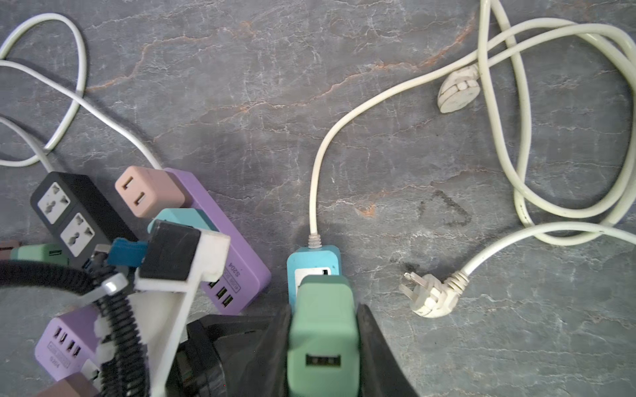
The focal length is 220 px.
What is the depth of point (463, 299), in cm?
21.3
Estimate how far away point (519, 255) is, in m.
0.210
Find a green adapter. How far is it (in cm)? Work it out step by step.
Pixel: (323, 353)
Edge pixels: (289, 336), (358, 336)
Span in the image = 358 - 289 = 69 px
Actual span ≈ 2.5 cm
Distance from the camera = focal length * actual span / span in the image = 220 * 2.5 / 69 = 8.0 cm
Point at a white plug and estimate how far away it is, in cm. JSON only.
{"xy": [434, 295], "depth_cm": 18.8}
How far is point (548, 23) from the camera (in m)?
0.213
